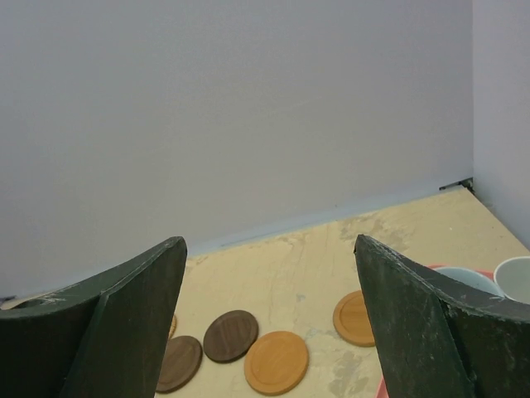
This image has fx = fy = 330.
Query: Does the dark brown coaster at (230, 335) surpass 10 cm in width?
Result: No.
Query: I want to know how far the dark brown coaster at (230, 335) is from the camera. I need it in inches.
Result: Maybe 19.5 in.
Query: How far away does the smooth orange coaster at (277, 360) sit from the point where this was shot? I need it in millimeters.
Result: Around 435 mm.
